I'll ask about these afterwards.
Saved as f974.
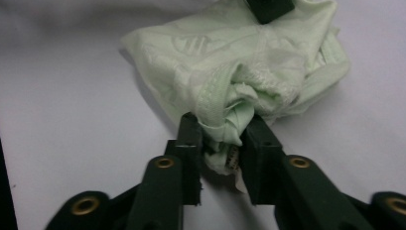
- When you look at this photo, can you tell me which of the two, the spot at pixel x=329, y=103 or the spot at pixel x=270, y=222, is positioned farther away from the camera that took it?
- the spot at pixel x=329, y=103
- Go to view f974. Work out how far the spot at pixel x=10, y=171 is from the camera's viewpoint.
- 10.2 cm
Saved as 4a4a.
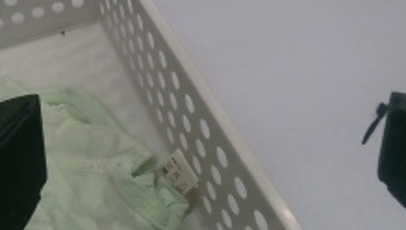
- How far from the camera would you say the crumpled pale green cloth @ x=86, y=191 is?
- 20.2 cm
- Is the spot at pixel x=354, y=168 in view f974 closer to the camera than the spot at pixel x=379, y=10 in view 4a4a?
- yes
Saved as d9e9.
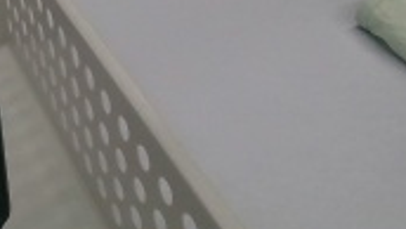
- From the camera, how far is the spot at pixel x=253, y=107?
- 29.5 cm
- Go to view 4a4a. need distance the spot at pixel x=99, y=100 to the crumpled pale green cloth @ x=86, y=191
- 6.2 cm
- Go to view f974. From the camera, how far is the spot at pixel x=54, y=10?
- 17.2 cm
